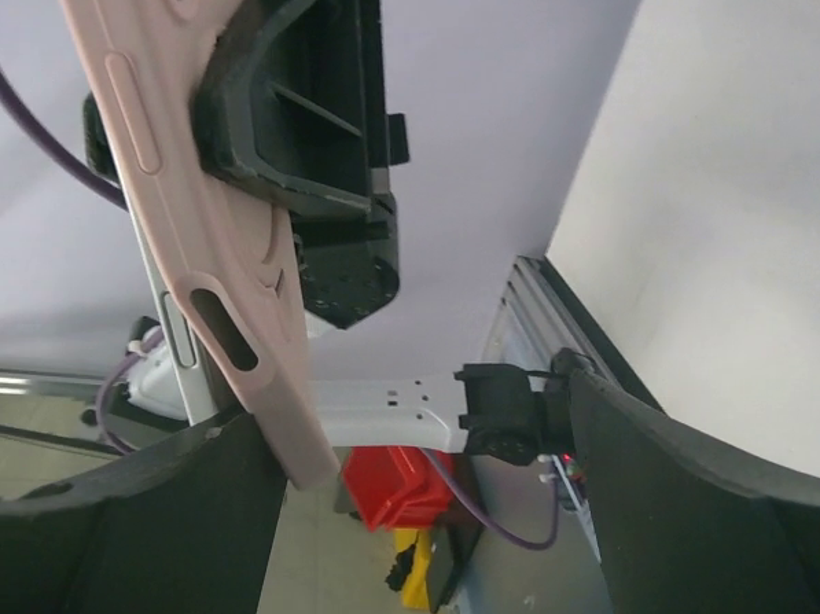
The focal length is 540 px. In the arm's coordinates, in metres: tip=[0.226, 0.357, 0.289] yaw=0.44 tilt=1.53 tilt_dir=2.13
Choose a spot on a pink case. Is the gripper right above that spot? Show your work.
Pink case: pixel (221, 243)
Going straight down, the gripper lands: right of the image
Error right in the image: about 0.051 m (measured in the arm's xy plane; from this camera angle, the point appears left of the landing spot)
Error up in the image: about -0.004 m
Image right, in the arm's axes = (cos(yaw), sin(yaw)) = (cos(0.44), sin(0.44)) = (0.905, 0.426)
Image up, in the arm's axes = (-sin(yaw), cos(yaw)) = (-0.426, 0.905)
Move = error right * image right + error up * image up = 0.051 * (0.905, 0.426) + (-0.004) * (-0.426, 0.905) = (0.048, 0.018) m
Goal = tip + move = (0.226, 0.357) + (0.048, 0.018) = (0.274, 0.375) m
Length of the move = sqrt(0.048^2 + 0.018^2) = 0.051 m
Lined up (within 0.02 m)? 0.051 >= 0.02, so no
